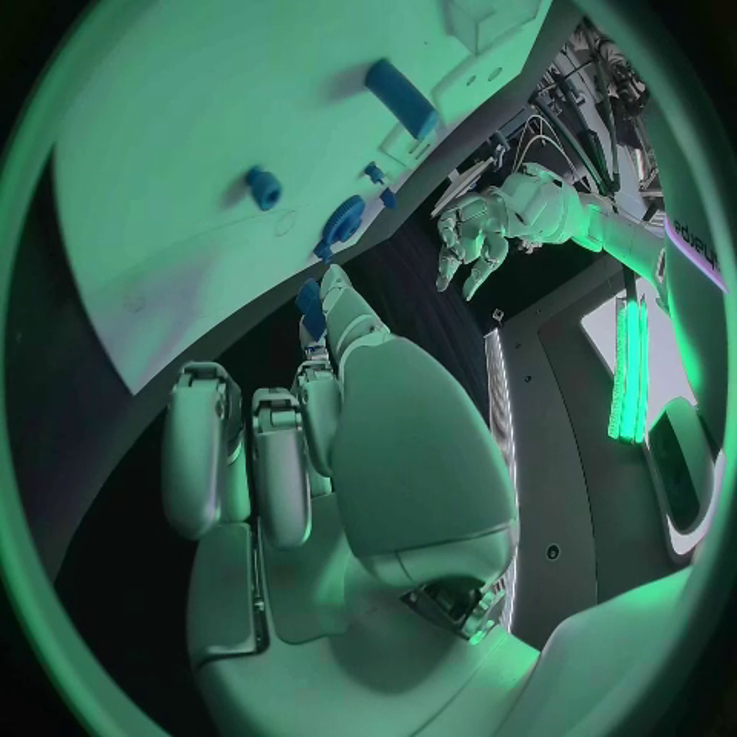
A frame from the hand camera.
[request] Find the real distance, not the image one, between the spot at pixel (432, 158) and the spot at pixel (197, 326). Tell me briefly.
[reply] Somewhere around 40 cm.
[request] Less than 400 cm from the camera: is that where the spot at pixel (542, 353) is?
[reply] Yes
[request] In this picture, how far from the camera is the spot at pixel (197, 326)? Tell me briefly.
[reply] 14 cm, roughly.
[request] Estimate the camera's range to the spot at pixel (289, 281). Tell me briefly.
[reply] Somewhere near 27 cm.
